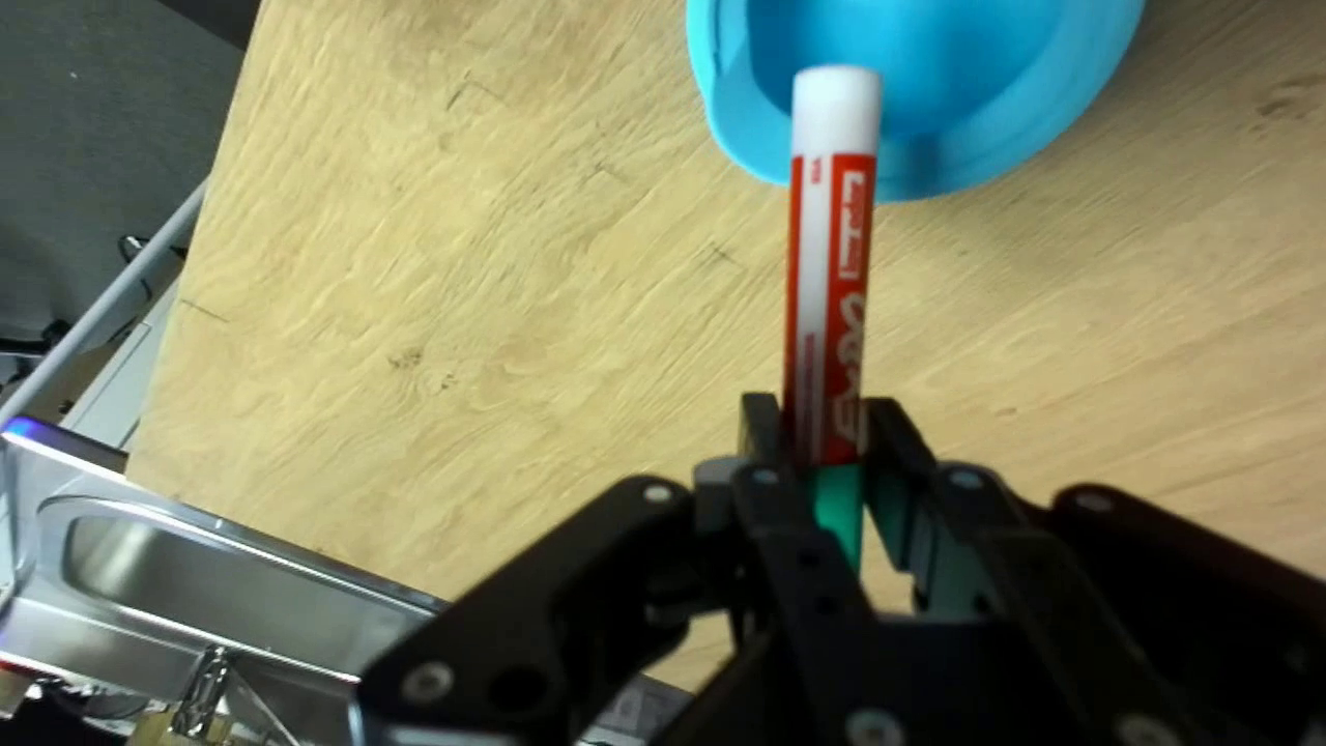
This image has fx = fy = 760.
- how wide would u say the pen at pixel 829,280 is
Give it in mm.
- 16 millimeters
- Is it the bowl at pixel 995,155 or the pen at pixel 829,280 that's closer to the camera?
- The pen
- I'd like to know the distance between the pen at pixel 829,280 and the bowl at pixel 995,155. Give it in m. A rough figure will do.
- 0.07 meters
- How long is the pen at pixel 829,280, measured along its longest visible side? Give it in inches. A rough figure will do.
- 3 inches
